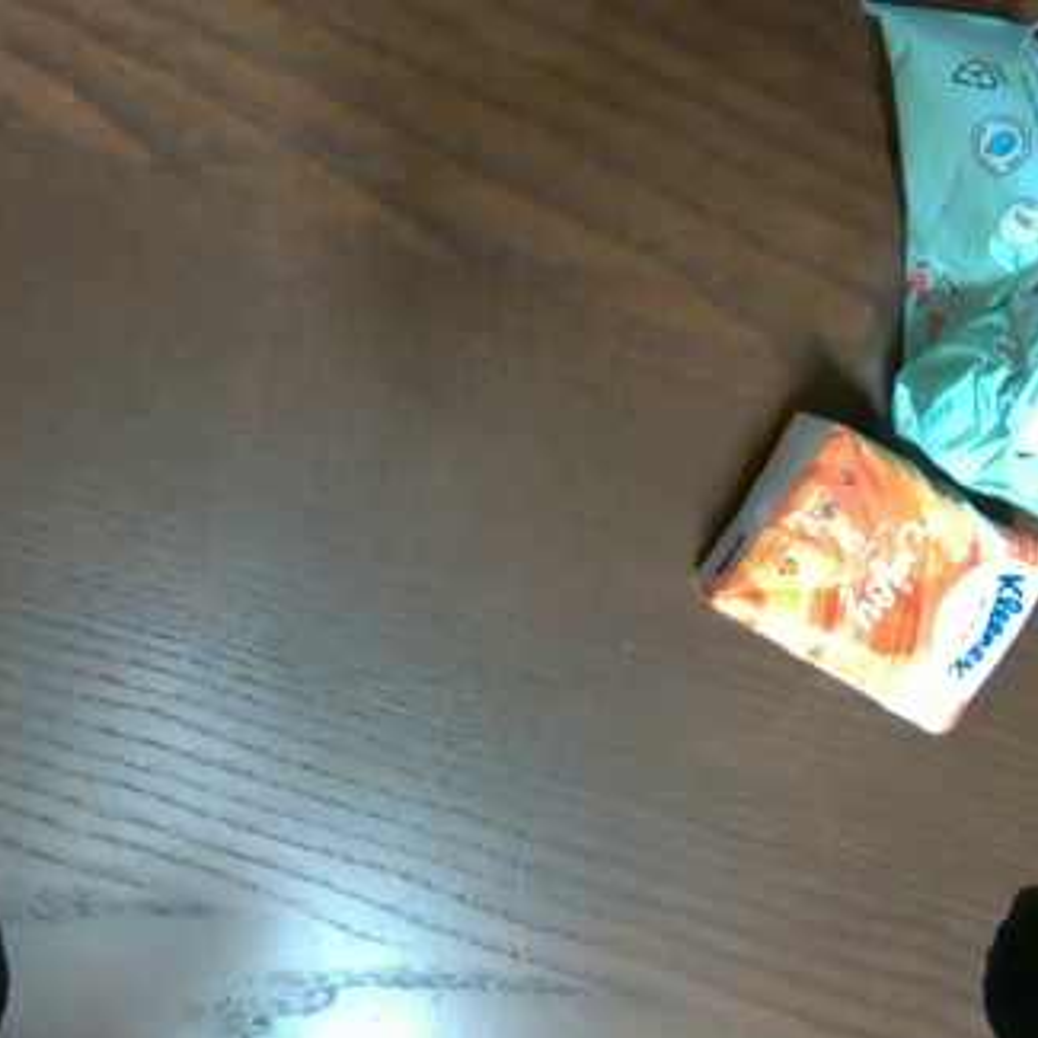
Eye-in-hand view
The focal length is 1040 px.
If someone named the wrong side of the pale teal foil packet at (1033, 122) for the orange packet at (860, 570) from the camera's view, which side would a correction say: left or right?
(A) left
(B) right
-> (A)
After a top-bottom mirror of this image, would the orange packet at (860, 570) sit in the right or left half?
(A) left
(B) right
-> (B)
Rotate this image 180 degrees: would the orange packet at (860, 570) then appear higher than the pale teal foil packet at (1033, 122)?
(A) no
(B) yes
-> (B)
